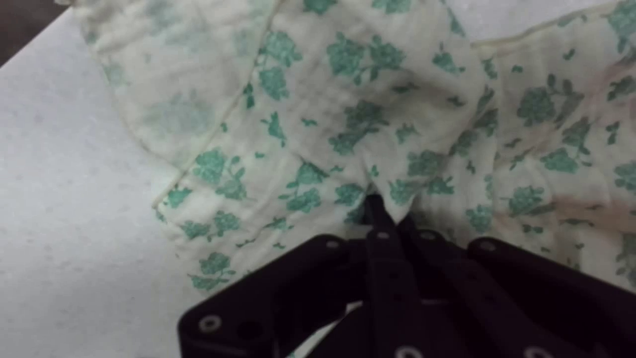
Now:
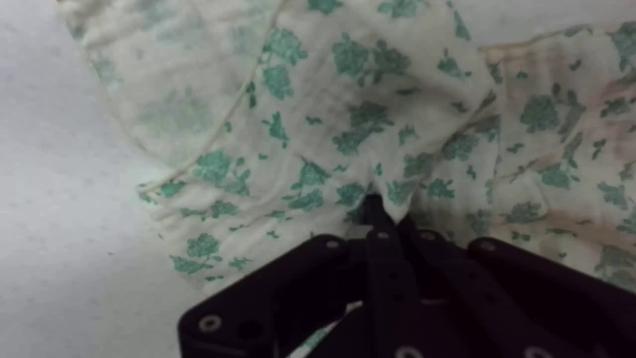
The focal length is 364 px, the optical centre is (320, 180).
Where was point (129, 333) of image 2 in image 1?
hidden
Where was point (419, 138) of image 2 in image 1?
moved
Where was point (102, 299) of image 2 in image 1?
hidden
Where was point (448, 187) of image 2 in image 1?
moved
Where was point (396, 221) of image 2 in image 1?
on the gripper
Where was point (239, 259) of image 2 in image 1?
hidden
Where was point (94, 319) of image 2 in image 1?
hidden
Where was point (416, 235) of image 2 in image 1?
on the gripper
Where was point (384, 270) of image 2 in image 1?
on the gripper
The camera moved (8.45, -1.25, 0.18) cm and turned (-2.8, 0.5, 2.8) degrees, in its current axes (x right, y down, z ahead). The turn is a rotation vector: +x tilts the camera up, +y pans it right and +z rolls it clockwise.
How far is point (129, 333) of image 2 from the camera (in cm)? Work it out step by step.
In image 1: hidden, so can't triangulate
Depth ≈ 21.6 cm
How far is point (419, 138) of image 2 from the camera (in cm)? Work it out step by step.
In image 1: it moved, so can't triangulate
Depth ≈ 13.9 cm
